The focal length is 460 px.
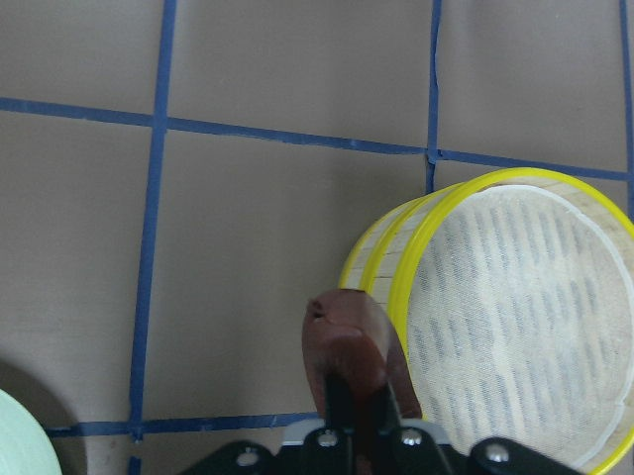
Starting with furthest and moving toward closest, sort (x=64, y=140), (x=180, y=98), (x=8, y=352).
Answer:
(x=180, y=98)
(x=64, y=140)
(x=8, y=352)

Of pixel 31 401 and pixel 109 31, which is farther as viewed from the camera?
pixel 109 31

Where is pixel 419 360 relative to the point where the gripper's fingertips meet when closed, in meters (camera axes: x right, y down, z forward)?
(0.057, 0.027, 0.159)

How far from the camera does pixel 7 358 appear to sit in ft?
1.091

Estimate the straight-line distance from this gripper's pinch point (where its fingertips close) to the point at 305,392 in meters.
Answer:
0.239

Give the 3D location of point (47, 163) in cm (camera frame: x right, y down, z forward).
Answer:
(-20.9, -5.8, 35.1)

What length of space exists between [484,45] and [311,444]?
461mm

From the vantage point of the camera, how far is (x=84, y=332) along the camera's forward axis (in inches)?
13.70

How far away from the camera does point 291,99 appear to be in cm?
40.6

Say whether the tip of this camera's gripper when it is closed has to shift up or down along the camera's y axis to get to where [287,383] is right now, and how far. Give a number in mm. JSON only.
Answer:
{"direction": "down", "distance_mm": 63}

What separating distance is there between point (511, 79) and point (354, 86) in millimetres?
172

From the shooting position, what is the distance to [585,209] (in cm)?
34.8

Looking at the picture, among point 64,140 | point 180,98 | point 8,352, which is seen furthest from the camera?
point 180,98

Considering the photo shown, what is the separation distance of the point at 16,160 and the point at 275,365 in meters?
0.256

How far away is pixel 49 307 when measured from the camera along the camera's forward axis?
34.3cm

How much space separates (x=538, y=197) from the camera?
0.343 meters

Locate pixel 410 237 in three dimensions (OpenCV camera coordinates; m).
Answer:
(0.060, -0.001, 0.304)

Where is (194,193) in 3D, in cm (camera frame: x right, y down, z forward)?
(-10.3, -3.8, 37.8)

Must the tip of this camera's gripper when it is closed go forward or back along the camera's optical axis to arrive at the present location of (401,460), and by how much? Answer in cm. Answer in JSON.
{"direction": "back", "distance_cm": 5.4}

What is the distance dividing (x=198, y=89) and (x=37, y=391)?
265 millimetres

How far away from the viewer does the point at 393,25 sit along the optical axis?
0.439 m

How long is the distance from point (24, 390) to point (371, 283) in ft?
0.868

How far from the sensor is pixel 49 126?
0.354 metres

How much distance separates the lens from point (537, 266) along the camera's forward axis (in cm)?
35.0

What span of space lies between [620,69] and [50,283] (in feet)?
1.980

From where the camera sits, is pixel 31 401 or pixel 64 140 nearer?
pixel 31 401
